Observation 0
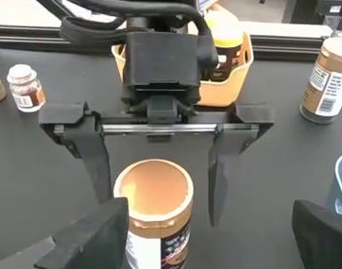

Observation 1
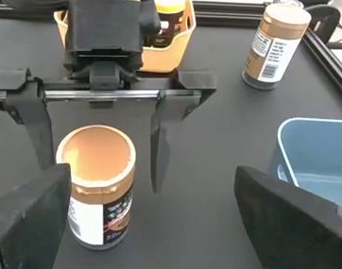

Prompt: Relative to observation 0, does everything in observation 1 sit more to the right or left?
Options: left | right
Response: left

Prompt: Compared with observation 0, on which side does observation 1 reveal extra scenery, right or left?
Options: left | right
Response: right

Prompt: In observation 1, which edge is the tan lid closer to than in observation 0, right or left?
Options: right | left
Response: left

